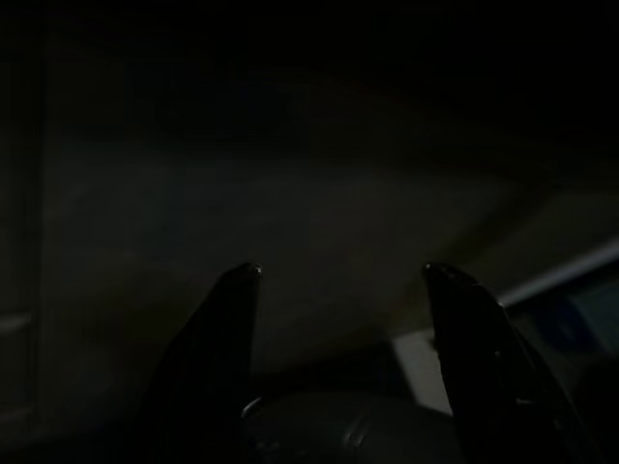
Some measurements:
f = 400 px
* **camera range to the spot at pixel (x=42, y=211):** 13.4 centimeters
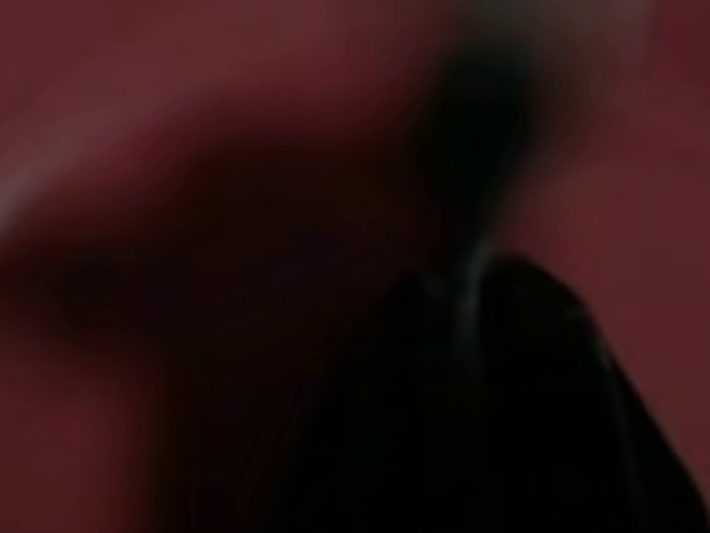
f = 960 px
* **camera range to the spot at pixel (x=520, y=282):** 9.9 centimeters
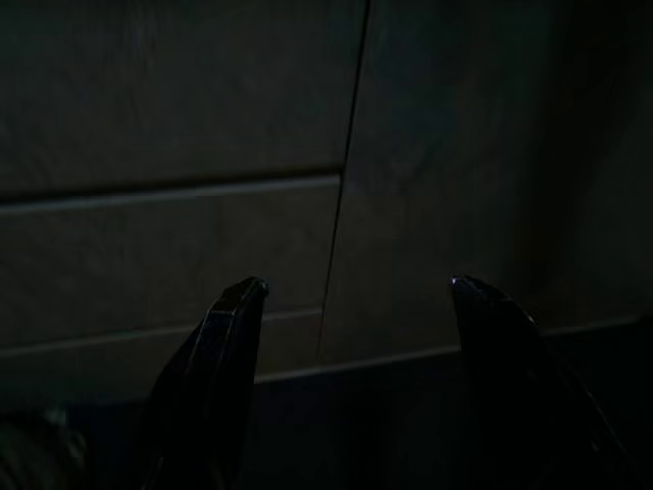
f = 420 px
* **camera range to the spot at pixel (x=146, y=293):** 42.6 centimeters
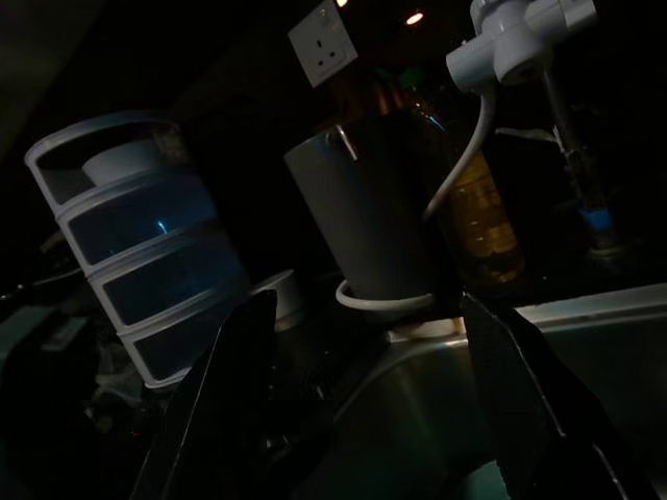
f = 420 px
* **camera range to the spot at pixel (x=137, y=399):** 64.3 centimeters
